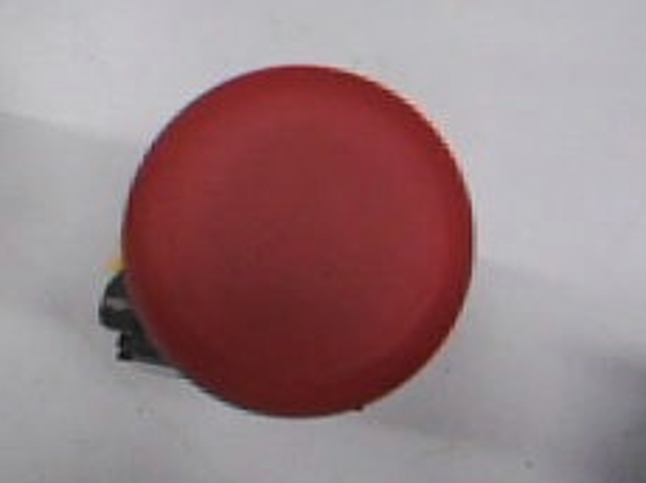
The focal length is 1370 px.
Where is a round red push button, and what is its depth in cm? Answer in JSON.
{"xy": [299, 240], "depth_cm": 14.9}
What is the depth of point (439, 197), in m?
0.154
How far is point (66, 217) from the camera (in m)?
0.217
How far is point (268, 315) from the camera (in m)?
0.146
